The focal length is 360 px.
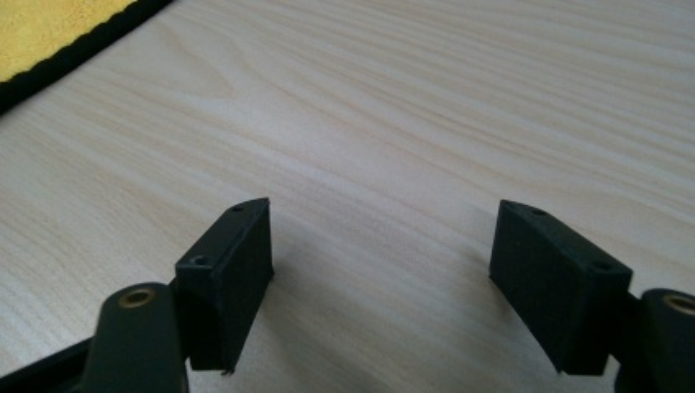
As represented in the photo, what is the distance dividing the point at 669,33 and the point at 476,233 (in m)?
0.147

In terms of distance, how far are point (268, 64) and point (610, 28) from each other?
0.159 meters

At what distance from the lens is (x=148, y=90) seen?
0.144 metres

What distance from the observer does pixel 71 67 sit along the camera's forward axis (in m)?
0.151

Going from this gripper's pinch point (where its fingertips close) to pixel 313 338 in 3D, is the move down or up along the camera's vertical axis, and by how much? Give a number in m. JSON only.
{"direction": "down", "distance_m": 0.030}

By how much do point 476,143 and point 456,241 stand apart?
0.041m

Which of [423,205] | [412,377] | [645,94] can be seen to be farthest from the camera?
[645,94]

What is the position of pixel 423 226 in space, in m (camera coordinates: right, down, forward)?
(0.025, 0.009, 0.113)

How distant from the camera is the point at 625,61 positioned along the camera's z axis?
153 mm

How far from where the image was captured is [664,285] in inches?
4.08

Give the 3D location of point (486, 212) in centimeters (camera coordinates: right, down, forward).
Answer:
(4.6, 0.5, 11.6)

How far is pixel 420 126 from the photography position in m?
0.134

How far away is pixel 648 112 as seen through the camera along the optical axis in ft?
0.454

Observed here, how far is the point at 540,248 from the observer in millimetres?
74

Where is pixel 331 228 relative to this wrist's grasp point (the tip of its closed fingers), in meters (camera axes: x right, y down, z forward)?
(-0.013, 0.002, 0.001)

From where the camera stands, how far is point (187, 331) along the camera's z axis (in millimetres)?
60

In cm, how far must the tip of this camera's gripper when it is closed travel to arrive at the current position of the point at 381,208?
0.7

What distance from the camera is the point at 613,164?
126 mm

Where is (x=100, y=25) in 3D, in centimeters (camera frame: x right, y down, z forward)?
(-11.2, -7.9, 16.1)

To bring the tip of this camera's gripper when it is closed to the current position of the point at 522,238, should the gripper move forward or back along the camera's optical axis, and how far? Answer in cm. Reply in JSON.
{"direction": "back", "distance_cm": 3.3}

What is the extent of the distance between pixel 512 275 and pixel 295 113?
0.095m

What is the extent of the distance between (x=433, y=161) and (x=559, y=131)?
51 millimetres

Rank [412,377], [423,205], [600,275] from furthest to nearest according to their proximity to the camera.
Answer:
[423,205] → [412,377] → [600,275]

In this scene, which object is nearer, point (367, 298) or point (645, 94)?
point (367, 298)

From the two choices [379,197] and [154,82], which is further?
[154,82]

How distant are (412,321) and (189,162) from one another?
3.61 inches

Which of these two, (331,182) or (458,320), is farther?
(331,182)
